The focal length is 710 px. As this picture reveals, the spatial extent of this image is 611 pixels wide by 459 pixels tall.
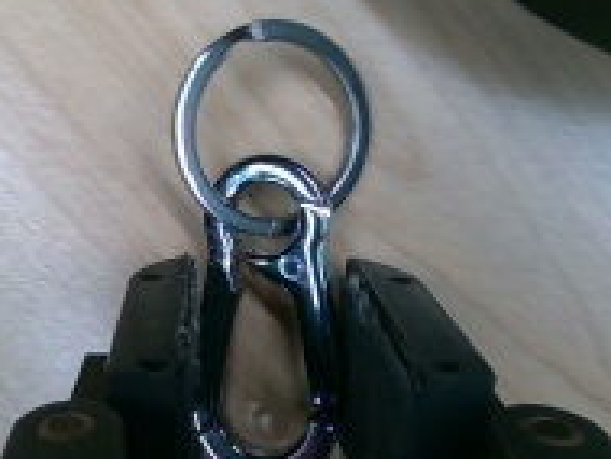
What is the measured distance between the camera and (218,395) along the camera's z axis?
95 mm

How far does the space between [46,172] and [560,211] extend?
0.08 metres

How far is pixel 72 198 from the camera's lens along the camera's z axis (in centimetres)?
10.7

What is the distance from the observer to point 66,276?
107mm

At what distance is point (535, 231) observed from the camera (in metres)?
0.11

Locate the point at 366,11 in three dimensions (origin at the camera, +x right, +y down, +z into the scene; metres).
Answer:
(0.009, -0.032, 0.110)

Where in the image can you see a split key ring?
(273, 108)

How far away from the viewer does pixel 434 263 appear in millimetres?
112

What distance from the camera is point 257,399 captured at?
3.80 inches

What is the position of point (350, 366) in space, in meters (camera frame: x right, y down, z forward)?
(0.006, 0.017, 0.089)

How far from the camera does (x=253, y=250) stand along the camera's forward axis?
9.2 cm

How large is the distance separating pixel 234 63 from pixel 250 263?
0.113ft

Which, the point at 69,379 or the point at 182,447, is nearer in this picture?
the point at 182,447

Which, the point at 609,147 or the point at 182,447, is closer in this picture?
the point at 182,447

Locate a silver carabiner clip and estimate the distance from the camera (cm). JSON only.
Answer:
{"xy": [269, 376], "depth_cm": 9.5}

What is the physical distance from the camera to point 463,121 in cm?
11.1

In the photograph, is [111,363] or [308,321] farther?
[308,321]

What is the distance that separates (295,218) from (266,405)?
0.089ft
